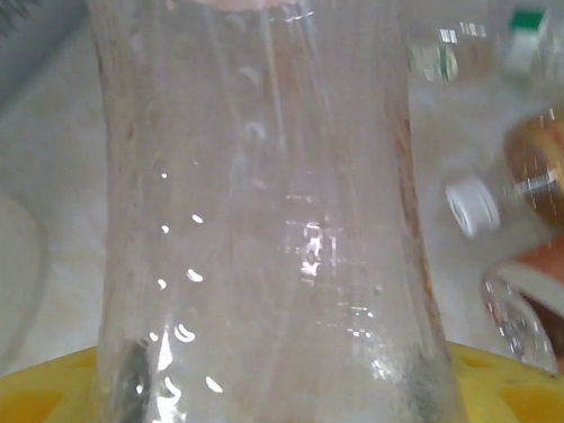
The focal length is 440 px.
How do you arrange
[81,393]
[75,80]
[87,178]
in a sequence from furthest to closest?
[75,80], [87,178], [81,393]

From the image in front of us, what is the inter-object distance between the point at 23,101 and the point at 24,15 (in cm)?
13.0

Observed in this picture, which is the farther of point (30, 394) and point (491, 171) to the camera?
point (491, 171)

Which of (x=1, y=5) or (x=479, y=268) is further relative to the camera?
(x=1, y=5)

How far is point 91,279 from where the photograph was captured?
0.359m

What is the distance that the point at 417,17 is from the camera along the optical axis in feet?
1.065

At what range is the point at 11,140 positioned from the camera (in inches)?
19.46

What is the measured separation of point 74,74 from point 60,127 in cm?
8.2

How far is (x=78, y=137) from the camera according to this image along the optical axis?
45.4cm

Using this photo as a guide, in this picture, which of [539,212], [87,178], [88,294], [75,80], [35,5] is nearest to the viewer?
[539,212]

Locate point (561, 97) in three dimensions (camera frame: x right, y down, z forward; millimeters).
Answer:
(189, -77, 296)

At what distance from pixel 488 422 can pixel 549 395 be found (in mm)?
15

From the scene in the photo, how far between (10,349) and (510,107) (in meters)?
0.421

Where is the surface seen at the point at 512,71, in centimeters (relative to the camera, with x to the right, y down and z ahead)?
(16.2, -9.8, 30.6)

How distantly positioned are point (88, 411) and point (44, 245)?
1.234ft

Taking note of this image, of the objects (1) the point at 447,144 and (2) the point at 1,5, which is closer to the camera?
(1) the point at 447,144

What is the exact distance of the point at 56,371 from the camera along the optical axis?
77 mm

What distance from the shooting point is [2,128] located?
0.512 metres

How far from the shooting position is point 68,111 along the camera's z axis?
483 millimetres

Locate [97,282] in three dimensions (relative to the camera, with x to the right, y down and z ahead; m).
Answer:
(-0.148, 0.057, 0.355)

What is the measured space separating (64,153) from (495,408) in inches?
18.49

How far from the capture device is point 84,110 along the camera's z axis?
47.3 centimetres

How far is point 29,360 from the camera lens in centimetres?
34.1
